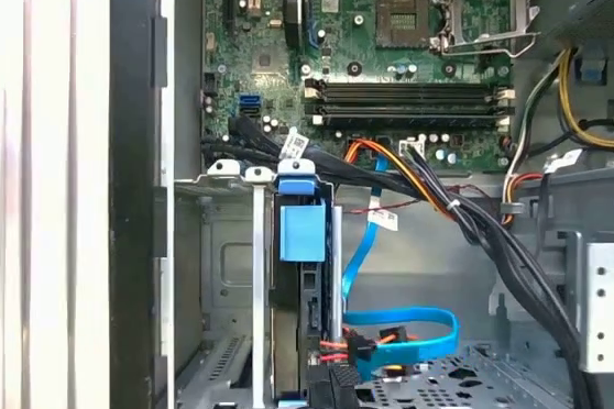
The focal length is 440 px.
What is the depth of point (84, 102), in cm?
36.7
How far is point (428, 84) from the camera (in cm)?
33.9
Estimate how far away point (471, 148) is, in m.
0.347
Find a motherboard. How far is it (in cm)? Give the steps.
Location: (322, 42)
Opposite edges: (205, 61), (511, 61)
Span in pixels = 511 - 205 = 306 px
Physical span ≈ 24.3 cm
Distance from the camera = focal length × physical span / span in pixels = 440 × 24.3 / 306 = 34.9 cm
